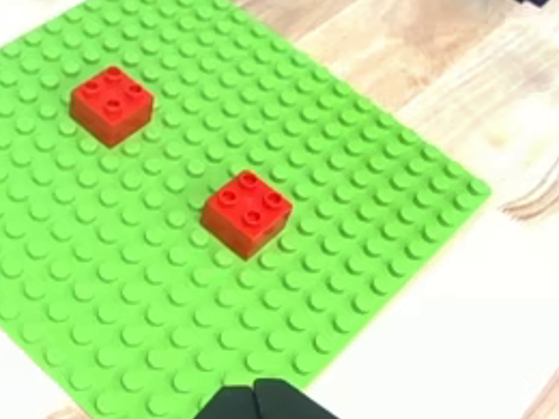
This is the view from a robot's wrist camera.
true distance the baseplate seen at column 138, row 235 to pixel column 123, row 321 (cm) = 5.0
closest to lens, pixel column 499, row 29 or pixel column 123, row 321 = pixel column 123, row 321
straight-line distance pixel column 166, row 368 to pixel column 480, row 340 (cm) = 15.5
